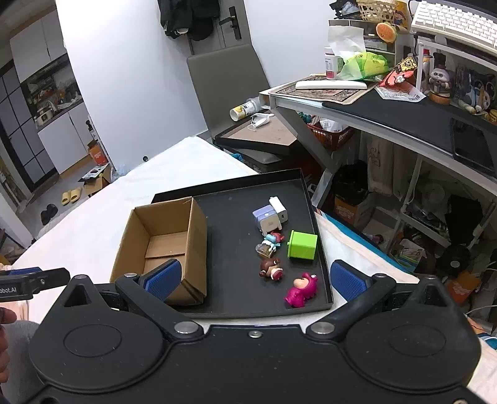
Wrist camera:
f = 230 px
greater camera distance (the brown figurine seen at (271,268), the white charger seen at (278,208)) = white charger
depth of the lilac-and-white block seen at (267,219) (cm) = 47.1
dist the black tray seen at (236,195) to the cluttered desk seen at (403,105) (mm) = 460
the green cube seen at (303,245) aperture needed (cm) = 5.4
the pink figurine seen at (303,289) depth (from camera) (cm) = 36.6
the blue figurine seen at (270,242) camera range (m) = 0.458
